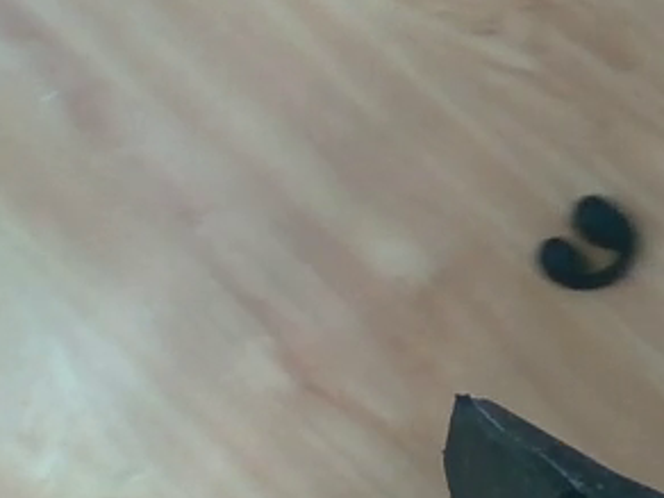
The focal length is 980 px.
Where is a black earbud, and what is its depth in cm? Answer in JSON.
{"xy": [606, 226], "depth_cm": 26.5}
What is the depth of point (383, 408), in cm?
28.7
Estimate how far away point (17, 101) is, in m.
0.326
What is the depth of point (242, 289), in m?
0.301
